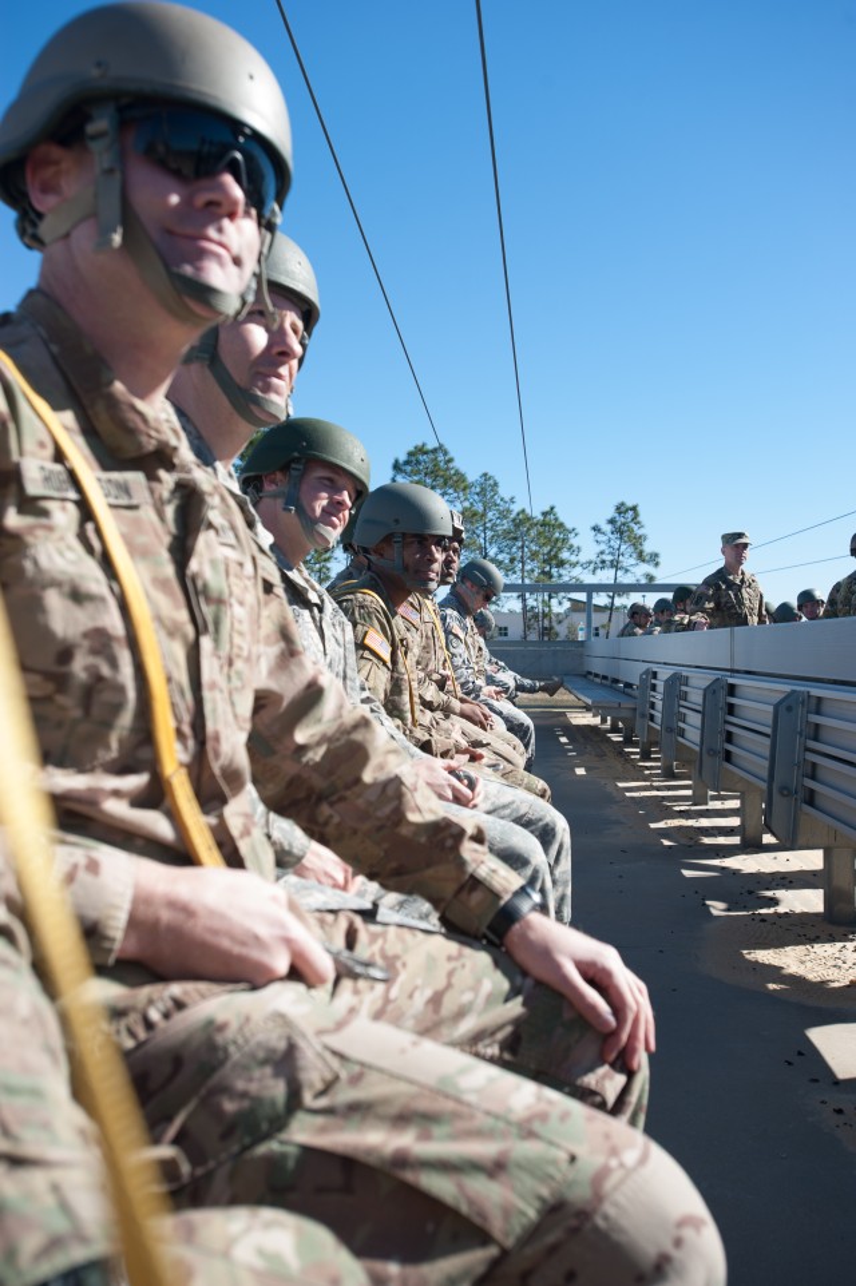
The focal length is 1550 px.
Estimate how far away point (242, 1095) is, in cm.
132.2
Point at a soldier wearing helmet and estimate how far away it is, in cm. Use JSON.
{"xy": [337, 655], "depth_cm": 245.8}
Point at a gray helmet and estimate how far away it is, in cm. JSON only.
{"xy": [302, 293], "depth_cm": 231.3}
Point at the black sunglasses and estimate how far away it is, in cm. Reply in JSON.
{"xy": [207, 150], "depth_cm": 150.6}
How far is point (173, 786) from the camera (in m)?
1.420
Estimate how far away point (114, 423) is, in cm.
146.3
